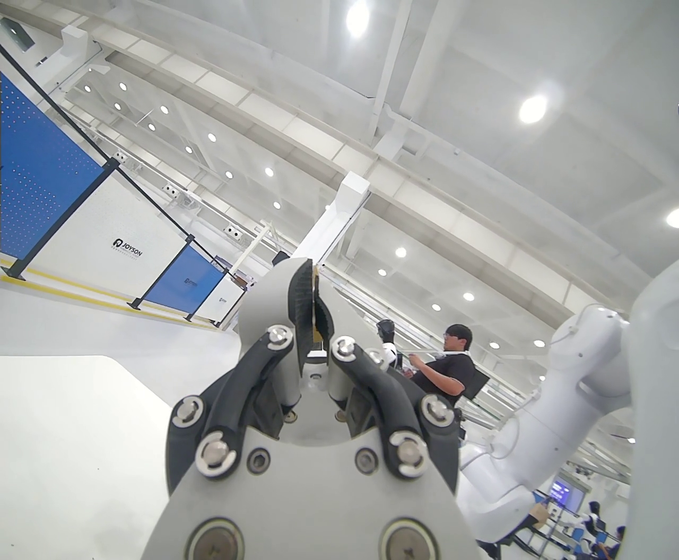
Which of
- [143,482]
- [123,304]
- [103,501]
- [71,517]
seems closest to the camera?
[71,517]

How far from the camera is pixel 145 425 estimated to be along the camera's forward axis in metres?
0.44

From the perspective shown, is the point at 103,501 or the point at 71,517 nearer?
the point at 71,517

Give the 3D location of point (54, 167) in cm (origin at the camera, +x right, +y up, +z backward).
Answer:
(-182.9, 79.4, -158.7)

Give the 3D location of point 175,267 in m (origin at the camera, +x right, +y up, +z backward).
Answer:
(-1.953, 0.207, -3.361)

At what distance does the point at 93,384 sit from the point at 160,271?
3.21 m

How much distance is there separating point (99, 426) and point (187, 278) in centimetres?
374.4

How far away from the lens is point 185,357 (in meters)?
2.79

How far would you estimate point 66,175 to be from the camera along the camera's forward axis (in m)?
1.68

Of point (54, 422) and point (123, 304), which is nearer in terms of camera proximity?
point (54, 422)

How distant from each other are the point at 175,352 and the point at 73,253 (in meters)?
1.32

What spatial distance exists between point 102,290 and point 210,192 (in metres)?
4.83

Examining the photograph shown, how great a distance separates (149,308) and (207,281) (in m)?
0.99

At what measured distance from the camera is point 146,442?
1.335 ft

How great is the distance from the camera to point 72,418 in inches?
13.30

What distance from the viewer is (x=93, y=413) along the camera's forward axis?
0.38 m

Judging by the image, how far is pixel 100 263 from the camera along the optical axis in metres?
2.37

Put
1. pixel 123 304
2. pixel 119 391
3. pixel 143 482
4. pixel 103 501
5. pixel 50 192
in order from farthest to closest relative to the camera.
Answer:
1. pixel 123 304
2. pixel 50 192
3. pixel 119 391
4. pixel 143 482
5. pixel 103 501

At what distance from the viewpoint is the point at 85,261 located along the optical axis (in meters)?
2.22

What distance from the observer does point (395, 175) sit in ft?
12.64

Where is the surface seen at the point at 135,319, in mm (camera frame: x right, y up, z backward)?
(-2055, -404, -2735)

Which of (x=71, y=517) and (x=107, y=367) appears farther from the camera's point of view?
(x=107, y=367)

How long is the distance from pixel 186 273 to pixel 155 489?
3747mm
